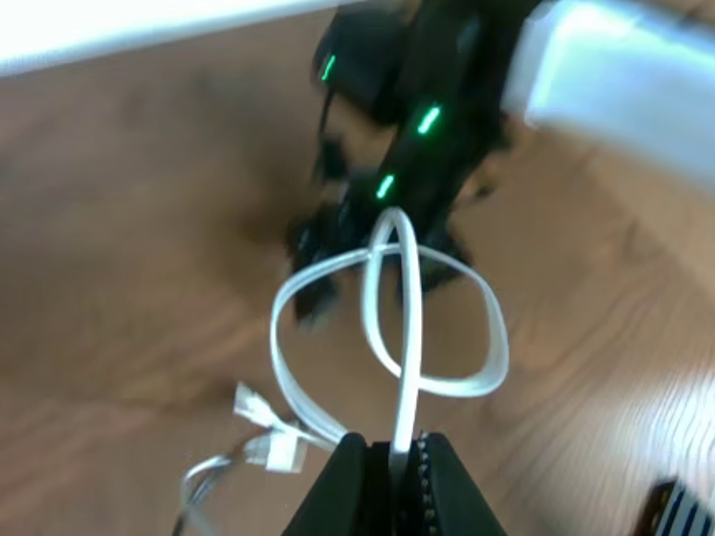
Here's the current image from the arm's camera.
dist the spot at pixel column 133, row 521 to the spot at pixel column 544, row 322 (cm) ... 46.2
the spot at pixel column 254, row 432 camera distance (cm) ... 43.6
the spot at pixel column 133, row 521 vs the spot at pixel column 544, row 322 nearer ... spot at pixel column 133, row 521
